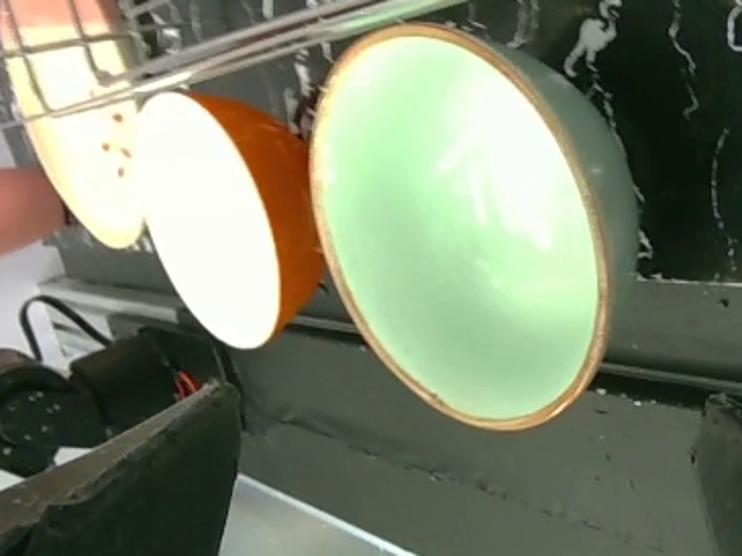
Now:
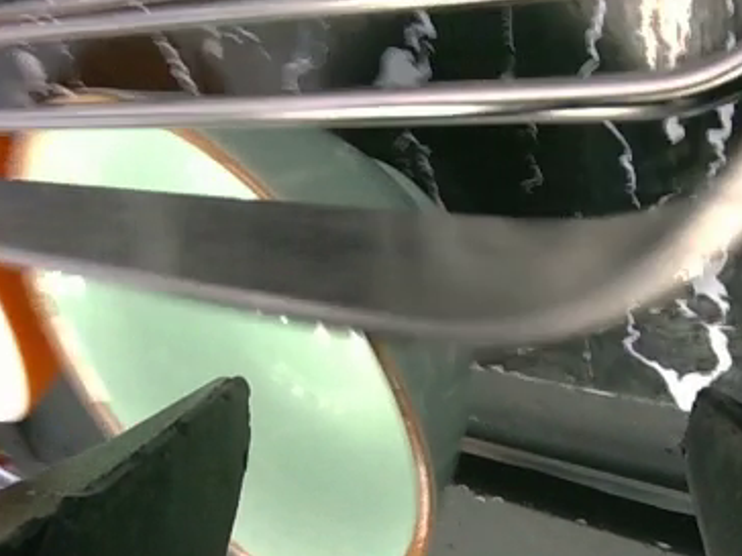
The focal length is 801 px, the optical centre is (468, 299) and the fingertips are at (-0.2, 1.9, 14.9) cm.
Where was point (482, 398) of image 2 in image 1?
[642, 319]
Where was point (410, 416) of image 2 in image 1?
[601, 236]
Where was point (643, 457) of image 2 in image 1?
out of view
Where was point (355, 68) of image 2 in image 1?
[559, 40]
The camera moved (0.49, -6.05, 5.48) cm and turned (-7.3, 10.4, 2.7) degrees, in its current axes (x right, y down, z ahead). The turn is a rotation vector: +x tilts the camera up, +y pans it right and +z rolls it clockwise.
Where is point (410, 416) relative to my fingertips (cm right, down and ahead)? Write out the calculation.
Match in image 1: (601, 236)
Lens distortion: small
Without the rotation = (601, 236) rotated by (7.3, -10.4, -2.7) degrees = (450, 130)
Disparity in y = 130 − 416 = -286 px
Pixels from centre = 130 − 299 = -169 px
Depth = (focal length × move down − pixels from centre × move ahead) / disparity = (801 × (-6.05) − (-169) × 5.48) / (-286) = (-4846.05 − (-926.12)) / (-286) = -3919.93 / (-286) = 13.7 cm
Right of the camera = (x − centre x) × depth / focal length = (410 − 468) × 13.7 / 801 = -1.0 cm
Down from the camera = (y − centre y) × depth / focal length = (416 − 299) × 13.7 / 801 = 2.0 cm
Offset = (right, down, depth) − fingertips = (-1.0, 2.0, 13.7) − (-0.2, 1.9, 14.9) = (-0.8, 0.1, -1.2) cm
Between the fingers? yes
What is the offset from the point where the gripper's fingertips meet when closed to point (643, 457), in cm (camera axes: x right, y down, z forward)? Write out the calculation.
Match in image 1: out of view, so can't triangulate
Estimated depth ≈ 19.8 cm
Right of the camera = (x − centre x) × depth / focal length = (643 − 468) × 19.8 / 801 = 4.3 cm
Down from the camera = (y − centre y) × depth / focal length = (457 − 299) × 19.8 / 801 = 3.9 cm
Offset = (right, down, depth) − fingertips = (4.3, 3.9, 19.8) − (-0.2, 1.9, 14.9) = (4.5, 2.0, 4.9) cm
Between the fingers? no
